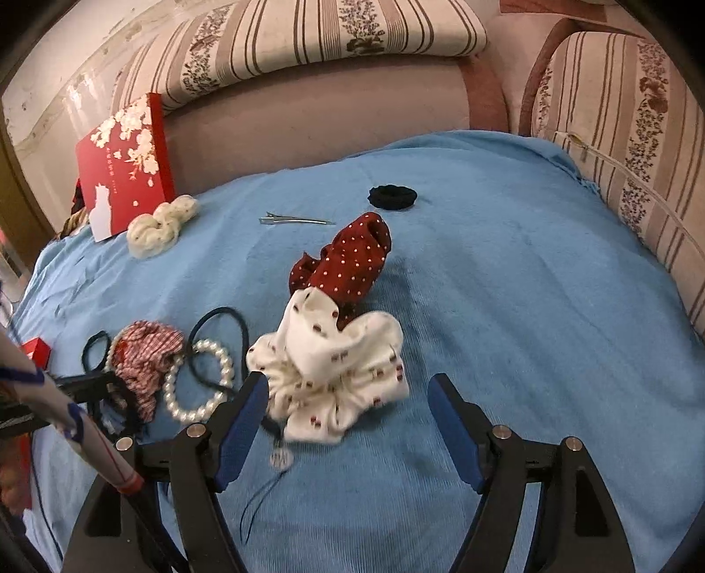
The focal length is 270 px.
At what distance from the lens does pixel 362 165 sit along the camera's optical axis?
1.161ft

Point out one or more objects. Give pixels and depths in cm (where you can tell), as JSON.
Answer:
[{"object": "red flowered box", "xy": [124, 168]}, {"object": "small black band", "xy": [392, 196]}, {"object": "red dotted scrunchie", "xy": [348, 260], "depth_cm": 14.6}, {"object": "white cherry-print scrunchie", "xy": [344, 379]}, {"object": "cream scrunchie", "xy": [163, 225], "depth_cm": 29.2}, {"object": "metal hair clip", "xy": [295, 219], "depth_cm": 27.4}]

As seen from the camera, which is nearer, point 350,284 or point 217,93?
point 350,284

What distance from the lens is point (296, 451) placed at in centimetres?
13.5

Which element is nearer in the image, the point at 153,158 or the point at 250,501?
the point at 250,501

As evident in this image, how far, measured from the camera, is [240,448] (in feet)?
0.246

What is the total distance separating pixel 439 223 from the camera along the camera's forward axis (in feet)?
0.768

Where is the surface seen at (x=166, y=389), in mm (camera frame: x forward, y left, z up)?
(166, 139, -66)

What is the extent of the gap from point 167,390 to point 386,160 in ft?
1.275

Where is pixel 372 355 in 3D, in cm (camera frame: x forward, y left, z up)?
(11.7, -1.1, -2.3)

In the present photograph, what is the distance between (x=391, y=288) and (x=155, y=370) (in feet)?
0.617

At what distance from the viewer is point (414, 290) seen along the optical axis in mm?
181

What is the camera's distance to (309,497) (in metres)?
0.117

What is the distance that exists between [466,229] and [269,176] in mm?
315

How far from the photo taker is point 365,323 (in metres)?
0.116

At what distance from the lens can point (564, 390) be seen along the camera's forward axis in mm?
122

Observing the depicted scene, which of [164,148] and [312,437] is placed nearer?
[312,437]

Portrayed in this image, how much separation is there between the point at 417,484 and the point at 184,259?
305 millimetres
